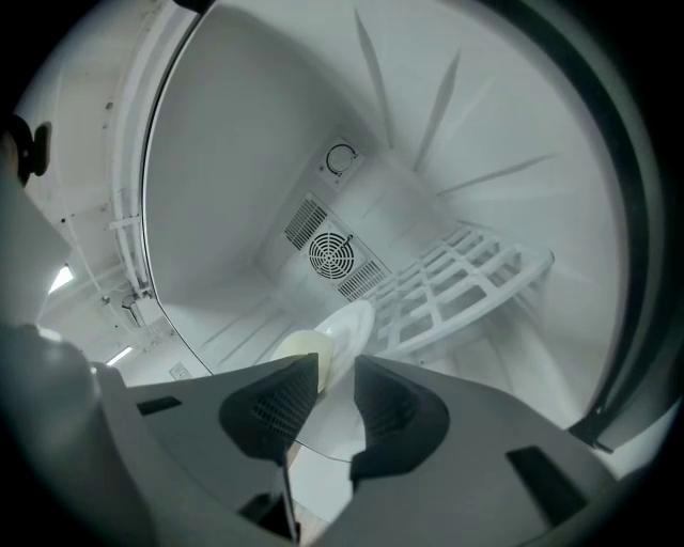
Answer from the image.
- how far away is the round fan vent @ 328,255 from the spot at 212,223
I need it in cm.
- 17.9 centimetres.
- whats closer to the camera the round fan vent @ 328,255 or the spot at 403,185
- The spot at 403,185.
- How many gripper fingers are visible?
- There are two gripper fingers.
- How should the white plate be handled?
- Grip it gently by the rim and keep it steady.
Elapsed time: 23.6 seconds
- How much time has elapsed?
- 23.6 seconds have elapsed.
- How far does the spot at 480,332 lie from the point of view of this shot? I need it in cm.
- 19.7 centimetres.
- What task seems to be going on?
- Handling dishes in a fridge-like cabinet
